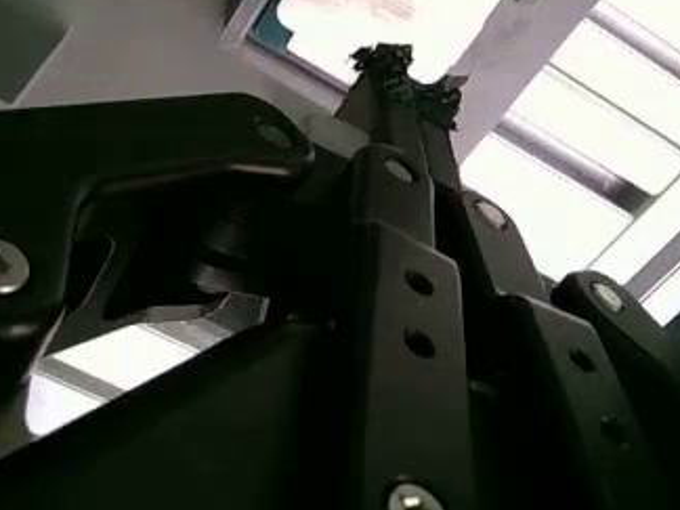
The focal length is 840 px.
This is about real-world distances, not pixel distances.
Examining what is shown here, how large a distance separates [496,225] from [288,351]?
52mm

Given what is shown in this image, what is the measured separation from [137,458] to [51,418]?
10.07 inches

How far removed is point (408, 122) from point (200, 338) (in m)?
0.159

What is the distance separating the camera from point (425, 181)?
0.401ft

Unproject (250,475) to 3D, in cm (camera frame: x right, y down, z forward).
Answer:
(-0.7, 1.8, 7.2)

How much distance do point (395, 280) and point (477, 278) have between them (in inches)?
0.93

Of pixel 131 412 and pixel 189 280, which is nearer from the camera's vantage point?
pixel 131 412

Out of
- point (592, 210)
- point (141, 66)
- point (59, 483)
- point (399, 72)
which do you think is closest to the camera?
point (59, 483)

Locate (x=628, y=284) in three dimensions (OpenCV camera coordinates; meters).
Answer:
(0.090, 0.009, 0.262)

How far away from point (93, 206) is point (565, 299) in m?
0.067

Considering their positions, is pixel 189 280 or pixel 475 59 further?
pixel 475 59

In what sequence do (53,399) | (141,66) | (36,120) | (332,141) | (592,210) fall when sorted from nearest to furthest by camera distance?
(36,120), (332,141), (141,66), (592,210), (53,399)

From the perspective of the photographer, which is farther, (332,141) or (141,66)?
(141,66)

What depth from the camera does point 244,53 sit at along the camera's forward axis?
0.650 ft

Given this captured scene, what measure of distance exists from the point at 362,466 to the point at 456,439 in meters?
0.012

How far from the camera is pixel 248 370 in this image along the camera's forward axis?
0.269 ft

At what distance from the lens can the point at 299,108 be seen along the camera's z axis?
0.220 meters

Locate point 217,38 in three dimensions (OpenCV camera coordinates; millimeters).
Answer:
(-31, -55, 209)

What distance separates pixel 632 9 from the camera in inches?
8.21

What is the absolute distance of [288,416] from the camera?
79 mm

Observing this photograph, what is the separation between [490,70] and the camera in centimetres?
21.2

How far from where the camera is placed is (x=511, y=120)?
22.9 cm

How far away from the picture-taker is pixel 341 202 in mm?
113
